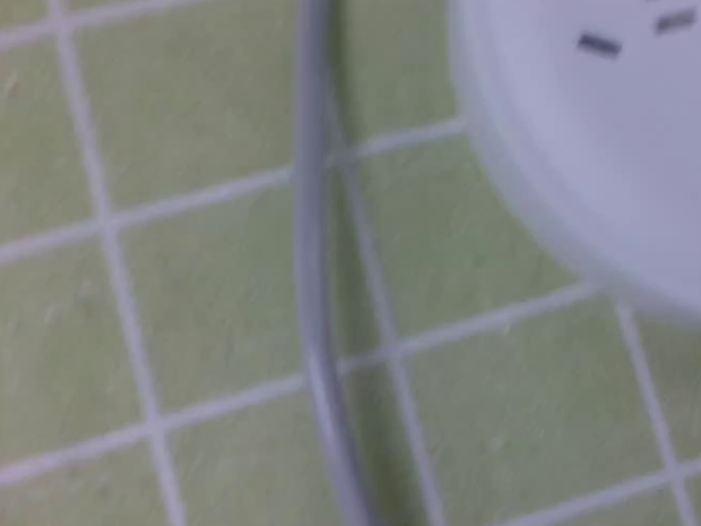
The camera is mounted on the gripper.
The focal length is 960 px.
[request] How far back from the lens is the point at (267, 202)?
A) 5 inches
B) 8 inches
[reply] B
[request] How far back from the lens is the point at (347, 459)?
A) 7 inches
B) 5 inches
[reply] A
[request] How far back from the lens is the point at (417, 310)?
A) 22 inches
B) 13 inches
C) 4 inches
D) 8 inches
[reply] D
[request] How far back from the lens is the point at (389, 135)?
A) 4 inches
B) 8 inches
[reply] B
